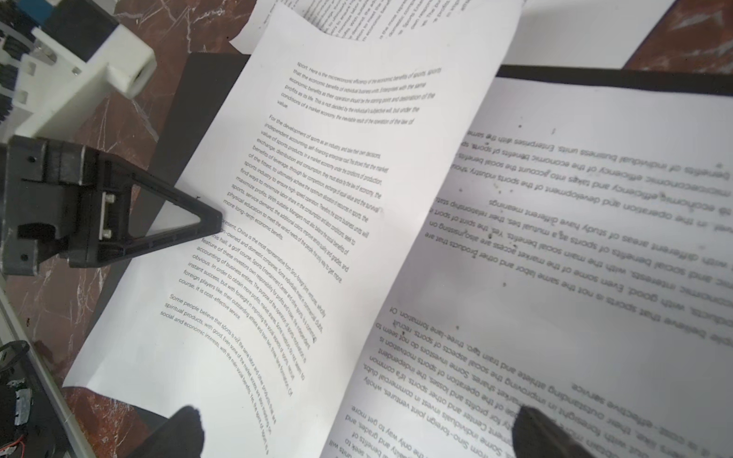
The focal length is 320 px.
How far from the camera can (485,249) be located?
16.2 cm

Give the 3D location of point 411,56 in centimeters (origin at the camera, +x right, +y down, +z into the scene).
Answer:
(2.8, -10.1, 20.5)

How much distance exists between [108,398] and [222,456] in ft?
0.553

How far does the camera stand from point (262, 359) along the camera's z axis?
19.4 centimetres

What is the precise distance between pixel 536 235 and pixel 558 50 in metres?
0.093

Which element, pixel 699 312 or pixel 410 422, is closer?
pixel 699 312

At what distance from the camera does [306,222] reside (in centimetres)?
20.4

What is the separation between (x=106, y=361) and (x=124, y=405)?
0.132 ft

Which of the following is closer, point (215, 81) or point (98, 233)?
point (98, 233)

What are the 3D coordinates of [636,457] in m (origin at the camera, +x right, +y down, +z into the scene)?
(0.102, 0.081, 0.121)

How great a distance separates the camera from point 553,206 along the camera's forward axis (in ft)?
0.504

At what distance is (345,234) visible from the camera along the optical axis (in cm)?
18.8

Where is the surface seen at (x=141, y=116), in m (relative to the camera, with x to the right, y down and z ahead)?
(-0.266, -0.123, 0.368)

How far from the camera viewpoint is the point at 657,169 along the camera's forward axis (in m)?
0.140

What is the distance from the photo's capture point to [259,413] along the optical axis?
0.188m

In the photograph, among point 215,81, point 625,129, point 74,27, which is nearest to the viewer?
point 625,129

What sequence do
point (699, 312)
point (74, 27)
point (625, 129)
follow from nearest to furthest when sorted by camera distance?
point (699, 312), point (625, 129), point (74, 27)

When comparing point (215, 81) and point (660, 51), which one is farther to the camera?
point (215, 81)

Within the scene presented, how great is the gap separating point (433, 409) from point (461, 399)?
0.050 feet

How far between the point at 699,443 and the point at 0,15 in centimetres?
36.7

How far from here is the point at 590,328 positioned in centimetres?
13.6

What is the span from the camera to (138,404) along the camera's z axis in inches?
9.51

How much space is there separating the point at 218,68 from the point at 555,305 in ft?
1.100
